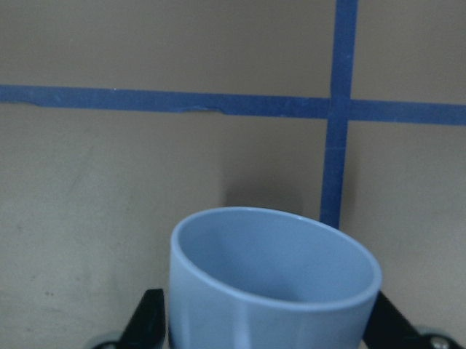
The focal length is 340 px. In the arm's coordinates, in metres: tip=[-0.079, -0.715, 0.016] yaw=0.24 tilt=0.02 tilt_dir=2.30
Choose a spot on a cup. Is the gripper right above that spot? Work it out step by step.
Cup: at (264, 279)
Where the gripper would land: (259, 297)
Error right in the image ≈ 0.003 m
Error up in the image ≈ 0.009 m
Image right, in the arm's axes = (cos(yaw), sin(yaw)) = (cos(0.24), sin(0.24)) = (0.971, 0.238)
Image up, in the arm's axes = (-sin(yaw), cos(yaw)) = (-0.238, 0.971)
Move = error right × image right + error up × image up = 0.003 × (0.971, 0.238) + 0.009 × (-0.238, 0.971) = (0.001, 0.009) m
Goal = tip + move = (-0.079, -0.715) + (0.001, 0.009) = (-0.078, -0.706) m
Length of the move = √(0.001² + 0.009²) = 0.009 m
Lined up (within 0.02 m)? 0.009 < 0.02, so yes
